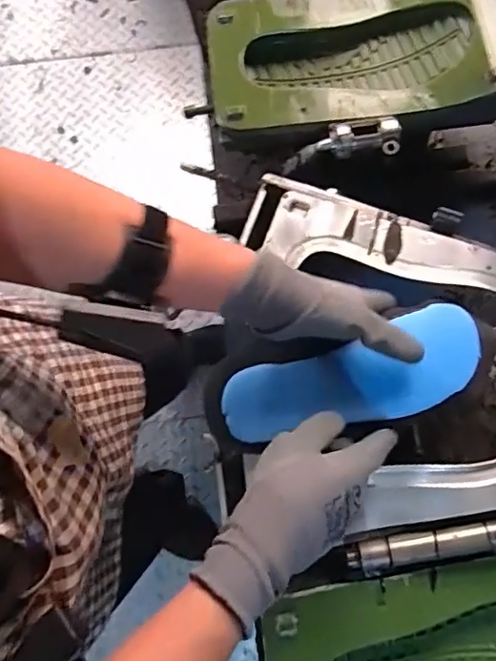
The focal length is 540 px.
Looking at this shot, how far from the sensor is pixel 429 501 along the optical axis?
49.1 cm

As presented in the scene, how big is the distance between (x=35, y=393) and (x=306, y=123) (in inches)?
14.24

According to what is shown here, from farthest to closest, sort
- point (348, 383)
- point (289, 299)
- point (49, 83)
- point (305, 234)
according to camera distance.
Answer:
point (49, 83)
point (305, 234)
point (348, 383)
point (289, 299)

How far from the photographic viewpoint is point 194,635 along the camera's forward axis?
356 millimetres

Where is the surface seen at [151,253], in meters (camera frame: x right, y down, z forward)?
(-0.064, -0.057, 0.377)

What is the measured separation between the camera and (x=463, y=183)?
0.673 m

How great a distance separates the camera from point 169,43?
56.96 inches

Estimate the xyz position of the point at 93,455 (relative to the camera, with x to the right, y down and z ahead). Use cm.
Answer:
(-12.1, 9.4, 47.7)

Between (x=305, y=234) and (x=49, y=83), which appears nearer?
(x=305, y=234)

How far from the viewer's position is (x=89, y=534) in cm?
43.2

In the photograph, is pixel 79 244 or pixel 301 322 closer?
pixel 79 244

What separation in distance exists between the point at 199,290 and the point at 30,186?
0.435 ft

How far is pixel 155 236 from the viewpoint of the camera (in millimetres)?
382

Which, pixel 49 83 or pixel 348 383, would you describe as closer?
pixel 348 383

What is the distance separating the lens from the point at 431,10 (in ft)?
1.807

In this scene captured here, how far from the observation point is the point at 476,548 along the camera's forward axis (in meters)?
0.485

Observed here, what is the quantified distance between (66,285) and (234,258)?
11.8 cm

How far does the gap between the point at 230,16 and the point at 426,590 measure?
60.9 cm

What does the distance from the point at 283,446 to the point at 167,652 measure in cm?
14.0

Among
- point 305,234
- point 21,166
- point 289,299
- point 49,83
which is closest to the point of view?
point 21,166

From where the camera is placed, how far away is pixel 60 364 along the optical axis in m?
0.542

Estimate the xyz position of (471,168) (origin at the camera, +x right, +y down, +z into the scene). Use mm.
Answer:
(302, -221, 673)

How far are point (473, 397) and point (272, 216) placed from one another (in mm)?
323
